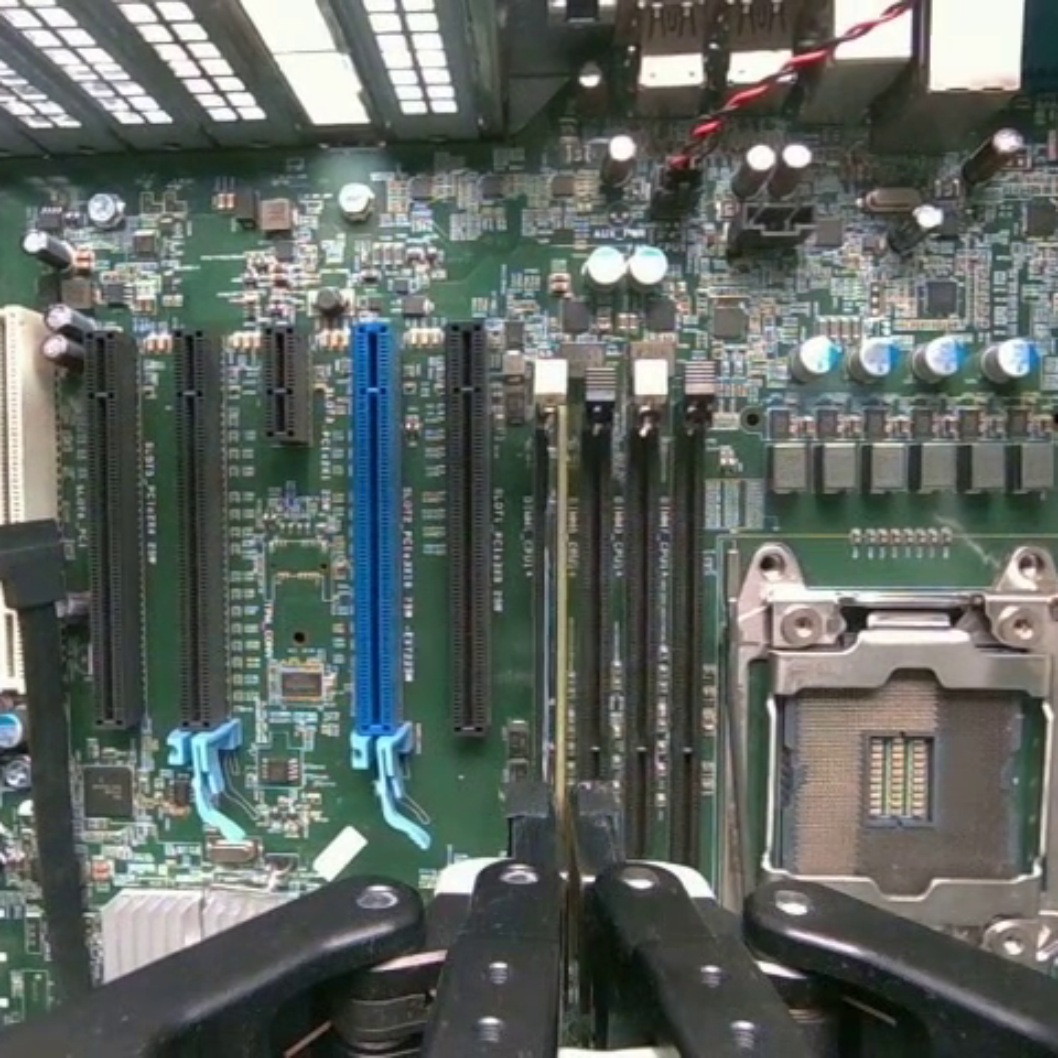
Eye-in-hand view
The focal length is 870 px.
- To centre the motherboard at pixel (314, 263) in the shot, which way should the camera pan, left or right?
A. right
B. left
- B
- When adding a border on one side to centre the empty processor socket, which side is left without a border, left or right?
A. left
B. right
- A
